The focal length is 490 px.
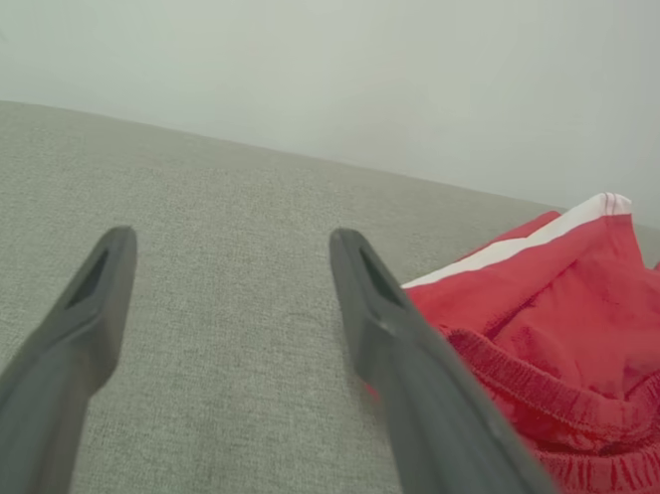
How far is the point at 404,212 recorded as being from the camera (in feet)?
1.325

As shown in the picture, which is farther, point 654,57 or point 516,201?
point 654,57

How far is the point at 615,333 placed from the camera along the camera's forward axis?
11.72 inches

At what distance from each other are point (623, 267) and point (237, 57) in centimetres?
43.4

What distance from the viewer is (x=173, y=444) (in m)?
0.194

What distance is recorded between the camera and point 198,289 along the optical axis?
0.259 metres

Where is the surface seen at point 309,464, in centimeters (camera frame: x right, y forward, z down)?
(-1.0, 20.9, 8.8)

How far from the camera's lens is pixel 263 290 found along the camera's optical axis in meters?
0.275

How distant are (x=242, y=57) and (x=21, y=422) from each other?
0.568 metres

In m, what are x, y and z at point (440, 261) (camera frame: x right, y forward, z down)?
(0.071, 0.352, 0.009)

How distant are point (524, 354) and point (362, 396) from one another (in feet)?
0.259

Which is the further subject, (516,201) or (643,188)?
(643,188)

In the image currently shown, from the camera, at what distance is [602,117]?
67.6 cm

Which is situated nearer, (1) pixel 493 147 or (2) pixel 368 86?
(2) pixel 368 86

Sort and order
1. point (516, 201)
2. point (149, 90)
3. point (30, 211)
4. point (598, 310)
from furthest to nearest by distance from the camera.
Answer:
point (149, 90), point (516, 201), point (598, 310), point (30, 211)

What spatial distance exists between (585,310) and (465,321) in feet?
0.274

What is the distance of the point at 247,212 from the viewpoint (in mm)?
335

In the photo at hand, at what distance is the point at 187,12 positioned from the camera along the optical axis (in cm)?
52.3

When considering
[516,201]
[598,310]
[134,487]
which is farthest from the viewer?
[516,201]

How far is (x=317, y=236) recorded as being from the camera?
33.5cm

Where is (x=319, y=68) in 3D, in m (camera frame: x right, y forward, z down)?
(-0.012, 0.586, -0.218)

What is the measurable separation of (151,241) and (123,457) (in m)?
0.132

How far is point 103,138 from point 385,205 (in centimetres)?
24.2
